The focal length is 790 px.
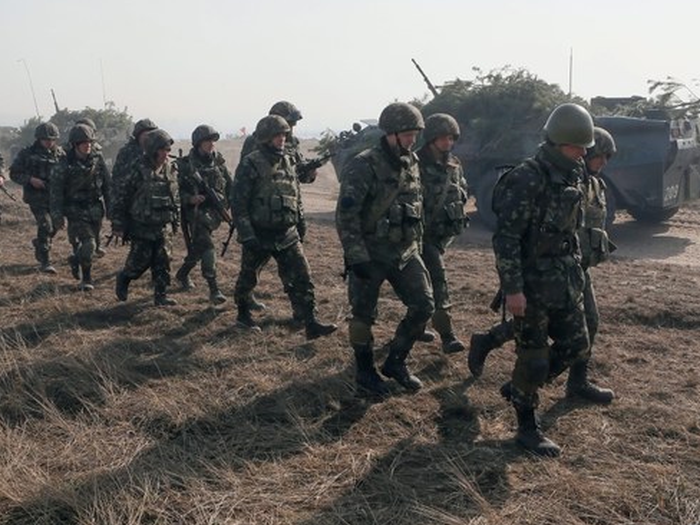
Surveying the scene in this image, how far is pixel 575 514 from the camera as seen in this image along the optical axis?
3590 mm

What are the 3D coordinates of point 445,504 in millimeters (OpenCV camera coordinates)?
(450, 1141, 3738)

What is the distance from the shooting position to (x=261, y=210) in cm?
632

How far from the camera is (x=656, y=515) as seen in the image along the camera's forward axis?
3.54 metres

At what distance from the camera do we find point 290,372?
5641 millimetres

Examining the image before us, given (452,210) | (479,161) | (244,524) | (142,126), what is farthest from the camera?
(479,161)

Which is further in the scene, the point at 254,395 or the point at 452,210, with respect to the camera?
the point at 452,210

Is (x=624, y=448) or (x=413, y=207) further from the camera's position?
(x=413, y=207)

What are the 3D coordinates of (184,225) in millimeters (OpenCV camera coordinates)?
(-1662, -367, 7938)

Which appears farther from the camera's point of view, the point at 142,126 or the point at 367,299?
the point at 142,126

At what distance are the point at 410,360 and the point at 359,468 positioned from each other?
1857mm

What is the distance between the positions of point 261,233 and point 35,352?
198 centimetres

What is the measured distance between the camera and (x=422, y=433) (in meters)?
4.60

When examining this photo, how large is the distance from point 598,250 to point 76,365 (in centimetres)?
363

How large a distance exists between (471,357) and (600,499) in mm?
1832

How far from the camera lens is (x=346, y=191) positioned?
16.2 ft

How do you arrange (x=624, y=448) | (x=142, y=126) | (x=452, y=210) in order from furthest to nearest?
1. (x=142, y=126)
2. (x=452, y=210)
3. (x=624, y=448)

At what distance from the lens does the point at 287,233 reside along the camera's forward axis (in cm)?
649

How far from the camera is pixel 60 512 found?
144 inches

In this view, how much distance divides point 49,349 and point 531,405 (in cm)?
387

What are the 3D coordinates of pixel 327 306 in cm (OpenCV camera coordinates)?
(-22, 42, 767)

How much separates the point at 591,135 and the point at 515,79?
9275 millimetres

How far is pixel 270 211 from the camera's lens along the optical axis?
6.30 meters
